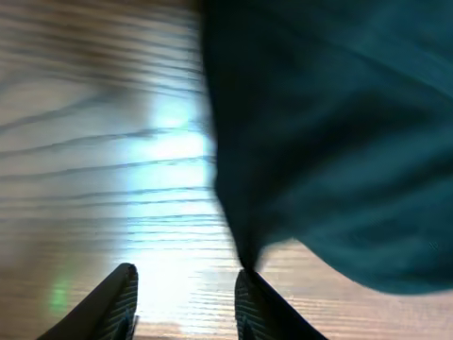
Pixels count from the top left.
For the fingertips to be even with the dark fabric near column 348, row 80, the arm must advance 3.6cm.
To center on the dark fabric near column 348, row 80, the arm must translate right.
